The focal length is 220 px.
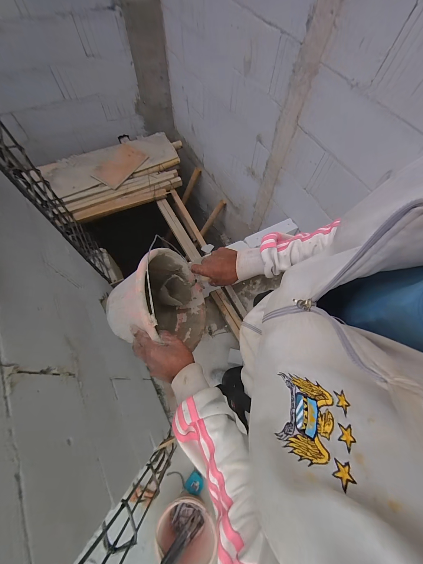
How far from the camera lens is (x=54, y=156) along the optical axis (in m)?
1.706

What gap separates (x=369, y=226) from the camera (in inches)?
8.75

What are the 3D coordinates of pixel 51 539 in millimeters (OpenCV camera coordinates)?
(-210, 338, 293)

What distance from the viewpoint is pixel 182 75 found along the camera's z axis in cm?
139.9

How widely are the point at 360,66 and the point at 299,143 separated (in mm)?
310

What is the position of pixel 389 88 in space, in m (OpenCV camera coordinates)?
(0.501, -0.544, 0.626)

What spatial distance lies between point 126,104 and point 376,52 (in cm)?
159.7

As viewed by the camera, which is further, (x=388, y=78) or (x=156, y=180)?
(x=156, y=180)

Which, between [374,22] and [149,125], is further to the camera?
[149,125]

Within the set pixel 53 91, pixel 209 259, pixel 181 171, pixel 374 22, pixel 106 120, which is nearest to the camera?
pixel 209 259

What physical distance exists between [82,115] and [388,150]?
183.9 cm

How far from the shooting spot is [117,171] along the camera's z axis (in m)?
1.617

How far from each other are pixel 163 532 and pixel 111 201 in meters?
1.773

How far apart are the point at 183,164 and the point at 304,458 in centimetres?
234.9

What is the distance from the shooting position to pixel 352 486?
0.415 feet

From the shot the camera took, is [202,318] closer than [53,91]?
Yes

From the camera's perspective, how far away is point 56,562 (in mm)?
269

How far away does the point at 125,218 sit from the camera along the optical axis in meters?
1.616

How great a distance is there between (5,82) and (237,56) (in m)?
1.238

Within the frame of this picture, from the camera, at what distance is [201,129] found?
1.519 meters

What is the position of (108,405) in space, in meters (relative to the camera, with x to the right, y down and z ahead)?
(-0.288, 0.347, 0.625)

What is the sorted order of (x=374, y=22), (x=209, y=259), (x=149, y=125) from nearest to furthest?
(x=209, y=259)
(x=374, y=22)
(x=149, y=125)

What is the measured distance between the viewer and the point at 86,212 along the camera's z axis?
146.3cm
